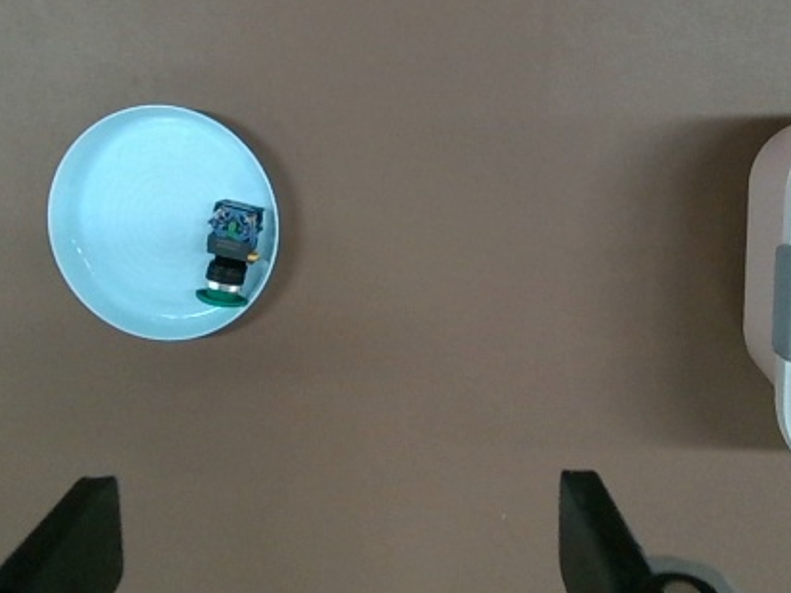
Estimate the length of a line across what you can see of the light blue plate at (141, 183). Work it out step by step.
Actual size ≈ 18.2 cm
Edge pixels: (163, 106), (163, 338)
Size in pixels = 338 - 106 = 232 px
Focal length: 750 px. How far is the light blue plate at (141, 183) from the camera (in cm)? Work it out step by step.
Depth = focal length × actual size / size in pixels = 750 × 18.2 / 232 = 58.8 cm
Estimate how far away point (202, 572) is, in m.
0.629
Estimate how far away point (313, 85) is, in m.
0.566
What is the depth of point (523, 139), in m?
0.558
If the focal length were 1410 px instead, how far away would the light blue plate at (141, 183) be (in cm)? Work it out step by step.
Depth = focal length × actual size / size in pixels = 1410 × 18.2 / 232 = 110.6 cm
